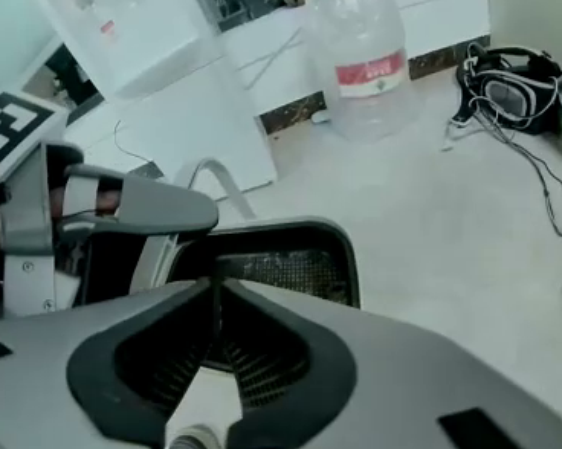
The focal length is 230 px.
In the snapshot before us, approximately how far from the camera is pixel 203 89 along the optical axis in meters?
0.421

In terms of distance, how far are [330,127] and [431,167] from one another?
1.176 ft

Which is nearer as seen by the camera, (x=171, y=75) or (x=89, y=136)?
(x=171, y=75)

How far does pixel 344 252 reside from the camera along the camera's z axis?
1.009 feet

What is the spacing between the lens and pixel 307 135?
79.2 cm

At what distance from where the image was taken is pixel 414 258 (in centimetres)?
47.3

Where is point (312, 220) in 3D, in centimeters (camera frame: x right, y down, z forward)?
(4.3, -0.5, 32.8)

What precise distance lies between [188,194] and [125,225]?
0.139 feet

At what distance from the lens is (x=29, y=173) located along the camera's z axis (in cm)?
7.3

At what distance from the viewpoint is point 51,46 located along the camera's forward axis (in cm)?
53.3

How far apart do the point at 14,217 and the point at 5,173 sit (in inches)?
0.94

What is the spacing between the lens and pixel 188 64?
1.202 ft

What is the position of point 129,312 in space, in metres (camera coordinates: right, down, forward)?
(-0.052, 0.035, 0.072)

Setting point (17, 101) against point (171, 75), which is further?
point (171, 75)

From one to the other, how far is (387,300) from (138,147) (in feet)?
3.121

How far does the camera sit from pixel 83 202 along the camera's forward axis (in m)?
0.098

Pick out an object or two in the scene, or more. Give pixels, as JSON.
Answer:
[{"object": "large water jug", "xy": [365, 55]}, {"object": "water dispenser", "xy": [124, 3]}]

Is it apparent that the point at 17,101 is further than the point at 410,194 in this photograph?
No
